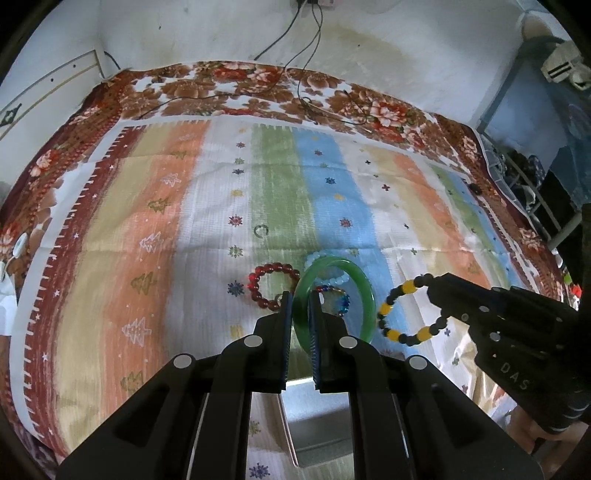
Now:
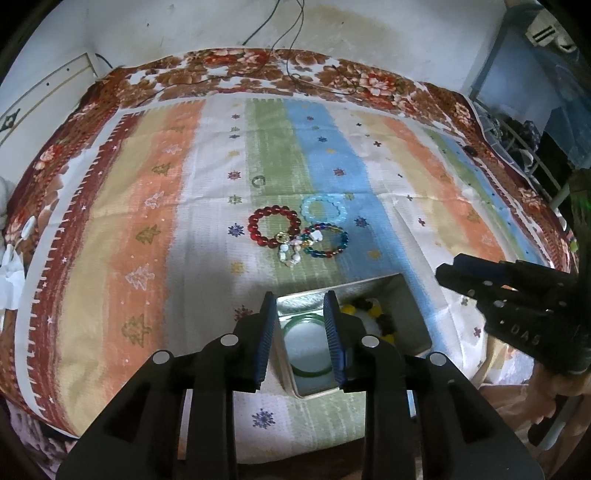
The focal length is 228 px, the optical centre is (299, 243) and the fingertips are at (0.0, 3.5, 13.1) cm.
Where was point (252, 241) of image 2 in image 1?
[253, 302]
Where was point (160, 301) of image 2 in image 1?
[159, 361]
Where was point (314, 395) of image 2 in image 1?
[310, 463]
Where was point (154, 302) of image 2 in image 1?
[152, 361]
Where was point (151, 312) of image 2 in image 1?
[150, 370]
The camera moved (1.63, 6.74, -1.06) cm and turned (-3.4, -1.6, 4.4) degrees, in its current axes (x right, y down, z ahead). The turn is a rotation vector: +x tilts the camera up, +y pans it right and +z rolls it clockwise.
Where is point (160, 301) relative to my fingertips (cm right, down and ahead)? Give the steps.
Match in image 1: (159, 361)
Lens distortion: too large to triangulate
Estimated depth: about 22.3 cm
Right of the camera: about -16.2 cm
Down from the camera: about 6.8 cm
From the fingertips = (right, down, depth) - fingertips = (-16.2, 6.8, 22.3) - (0.0, 3.5, 13.1) = (-16.2, 3.3, 9.2) cm
Would closing now pinch that exact spot? no
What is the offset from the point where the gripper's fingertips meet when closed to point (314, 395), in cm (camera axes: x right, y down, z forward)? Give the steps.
Match in image 1: (310, 463)
Lens distortion: too large to triangulate
Estimated depth: about 15.1 cm
Right of the camera: about 1.2 cm
Down from the camera: about 12.0 cm
From the fingertips = (right, down, depth) - fingertips = (1.2, 12.0, 15.1) - (0.0, 3.5, 13.1) = (1.2, 8.5, 2.0) cm
Would closing now pinch that exact spot? no
